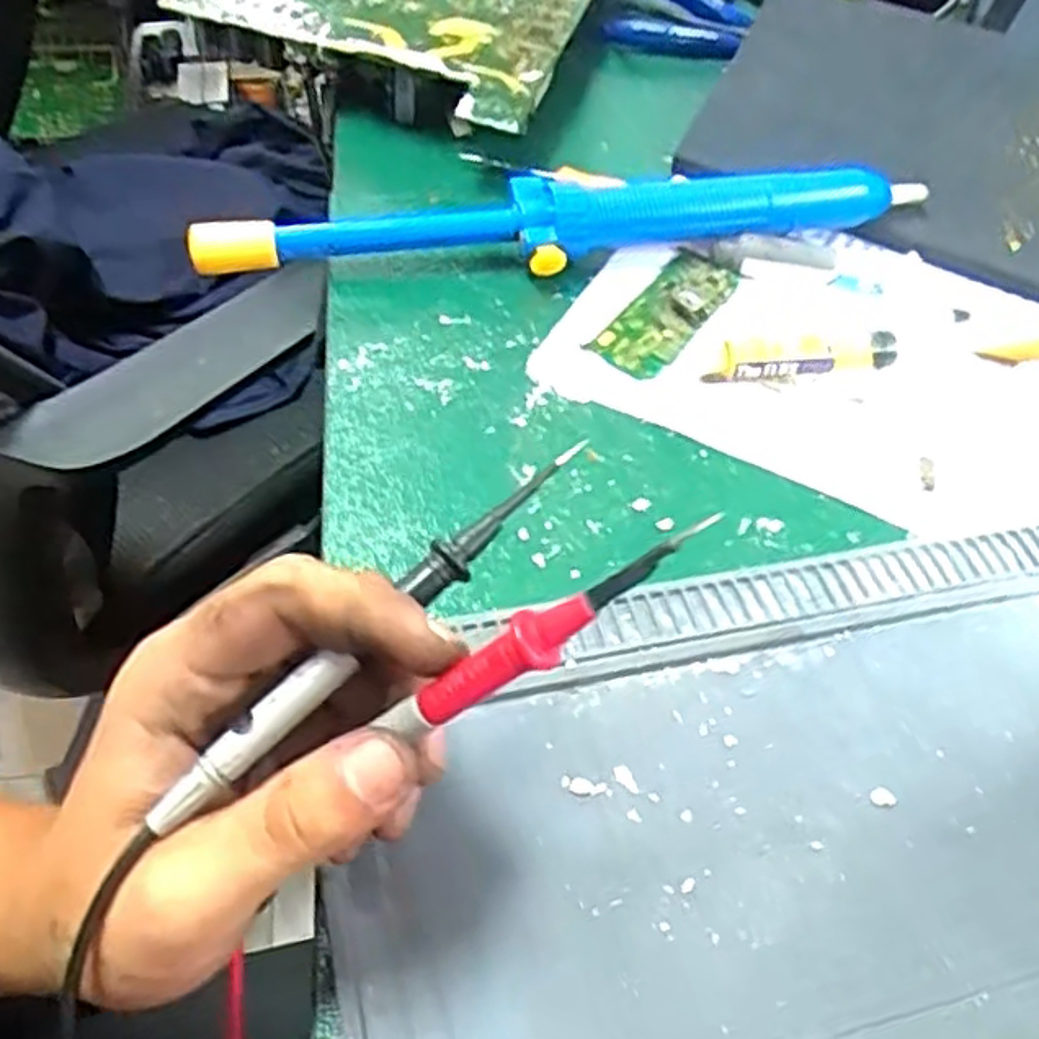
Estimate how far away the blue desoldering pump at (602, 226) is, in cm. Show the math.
Endpoints: (189, 226), (923, 203)
Actual size ≈ 31.8 cm
Apparent size = √((923 − 189)² + (226 − 203)²) = 734 px
Focal length ≈ 940 px
Depth = focal length × actual size / apparent size = 940 × 31.8 / 734 = 40.7 cm
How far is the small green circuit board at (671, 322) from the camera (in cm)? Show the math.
Endpoints: (717, 262), (615, 368)
Actual size ≈ 6.3 cm
Apparent size = √((717 − 615)² + (368 − 262)²) = 147 px
Depth = focal length × actual size / apparent size = 940 × 6.3 / 147 = 40.3 cm
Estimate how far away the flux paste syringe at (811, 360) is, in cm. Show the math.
Endpoints: (706, 371), (898, 358)
Actual size ≈ 7.8 cm
Apparent size = √((898 − 706)² + (371 − 358)²) = 192 px
Depth = focal length × actual size / apparent size = 940 × 7.8 / 192 = 38.2 cm
